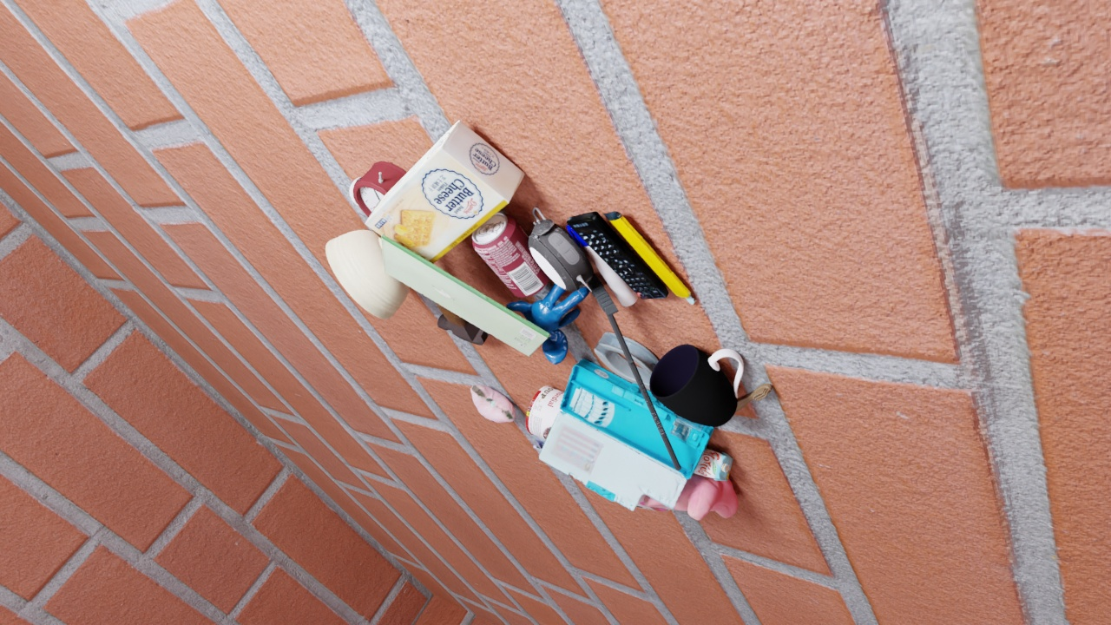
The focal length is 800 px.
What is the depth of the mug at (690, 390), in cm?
102.7
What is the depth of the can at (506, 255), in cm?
103.1
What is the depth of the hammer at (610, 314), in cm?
107.1
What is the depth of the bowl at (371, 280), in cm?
123.8
